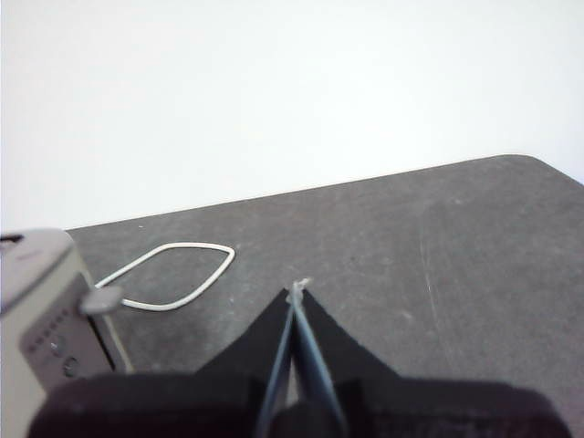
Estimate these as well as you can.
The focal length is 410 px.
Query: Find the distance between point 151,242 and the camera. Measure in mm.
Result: Approximately 711 mm.
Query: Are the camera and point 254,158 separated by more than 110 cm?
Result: No.
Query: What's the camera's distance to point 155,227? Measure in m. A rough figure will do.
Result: Approximately 0.77 m.
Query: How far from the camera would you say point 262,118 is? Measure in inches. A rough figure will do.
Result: Approximately 30 in.
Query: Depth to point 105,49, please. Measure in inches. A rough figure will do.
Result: Approximately 28 in.
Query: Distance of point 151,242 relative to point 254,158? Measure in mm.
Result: Approximately 241 mm.
